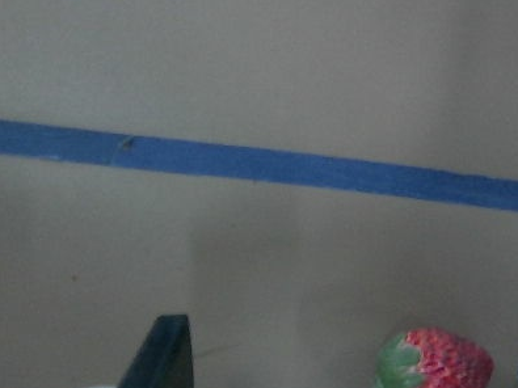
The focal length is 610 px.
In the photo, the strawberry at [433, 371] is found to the right of the gripper.
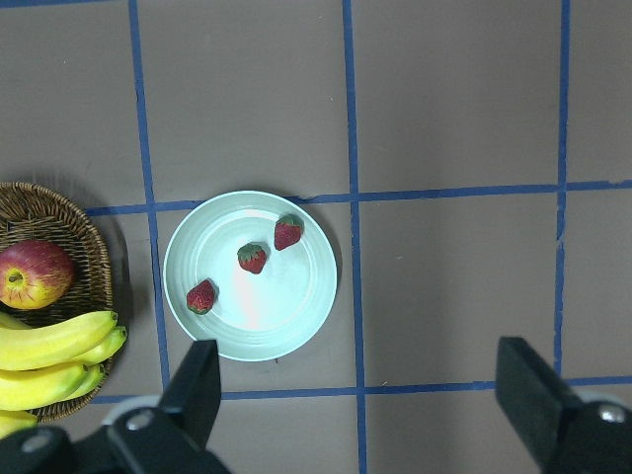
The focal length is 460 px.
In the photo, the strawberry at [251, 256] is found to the left of the gripper.
